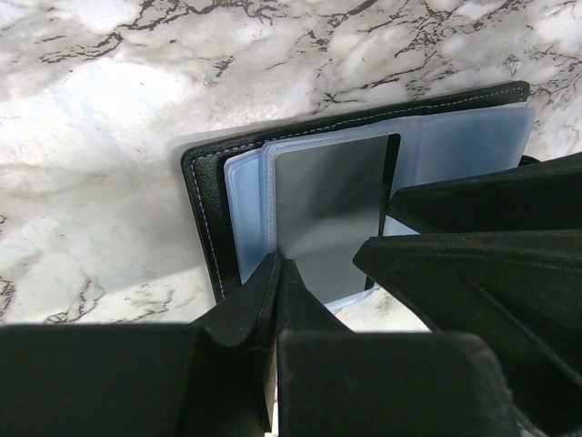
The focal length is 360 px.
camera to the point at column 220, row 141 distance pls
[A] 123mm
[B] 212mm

A

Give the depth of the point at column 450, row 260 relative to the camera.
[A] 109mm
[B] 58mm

A

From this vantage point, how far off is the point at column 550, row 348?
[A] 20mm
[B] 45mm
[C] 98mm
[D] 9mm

C

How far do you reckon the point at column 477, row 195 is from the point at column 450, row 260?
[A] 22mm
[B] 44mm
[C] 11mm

B

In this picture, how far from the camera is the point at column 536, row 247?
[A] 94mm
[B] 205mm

A

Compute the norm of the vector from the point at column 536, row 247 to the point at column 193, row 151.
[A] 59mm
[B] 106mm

B

